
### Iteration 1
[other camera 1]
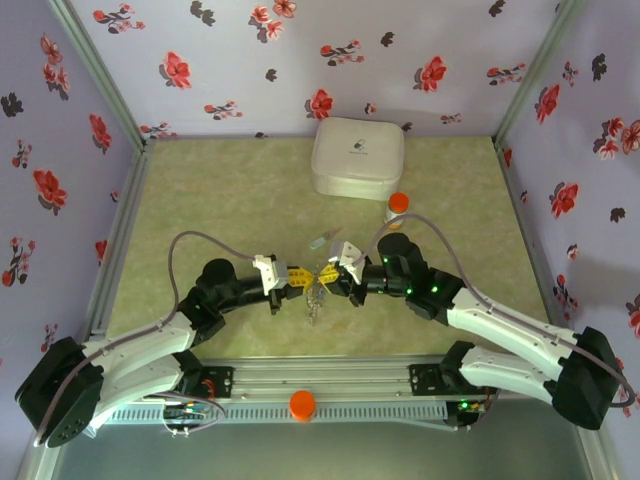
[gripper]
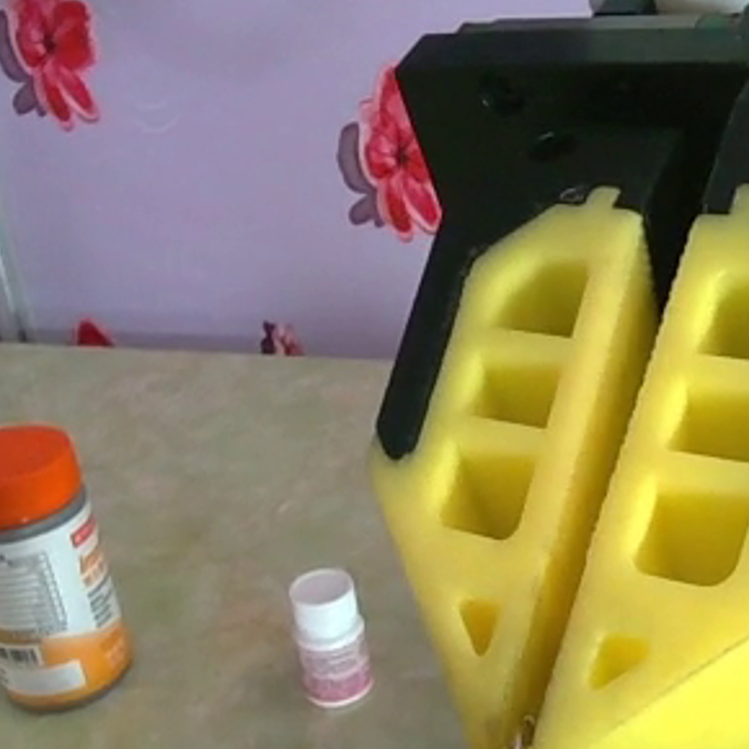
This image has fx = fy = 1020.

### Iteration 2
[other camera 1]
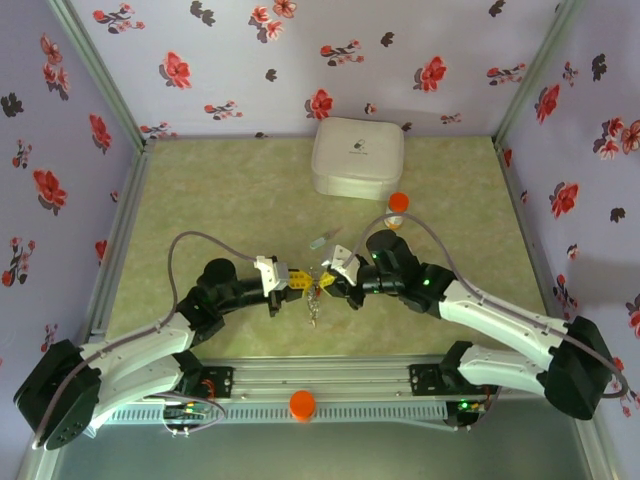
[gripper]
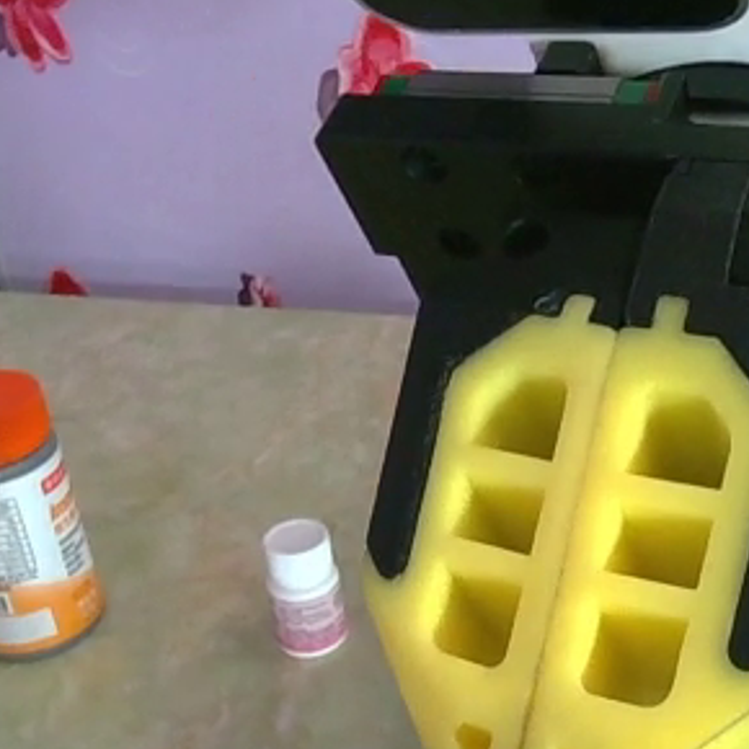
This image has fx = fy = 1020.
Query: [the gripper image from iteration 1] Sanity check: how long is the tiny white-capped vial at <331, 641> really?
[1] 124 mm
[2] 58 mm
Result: [2] 58 mm
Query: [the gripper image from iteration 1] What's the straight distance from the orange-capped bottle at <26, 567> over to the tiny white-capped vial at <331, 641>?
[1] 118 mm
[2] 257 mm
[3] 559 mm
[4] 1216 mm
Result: [1] 118 mm
